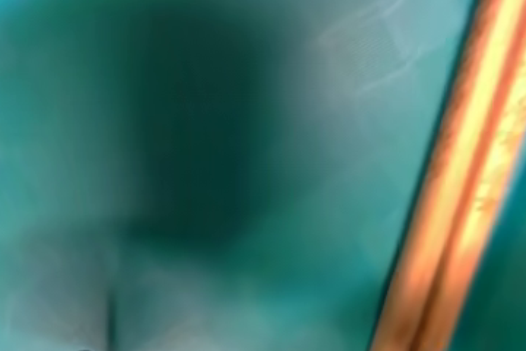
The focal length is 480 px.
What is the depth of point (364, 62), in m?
0.090
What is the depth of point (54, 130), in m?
0.091
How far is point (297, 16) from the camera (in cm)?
8.8
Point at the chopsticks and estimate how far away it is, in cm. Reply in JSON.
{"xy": [456, 223], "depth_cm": 9.5}
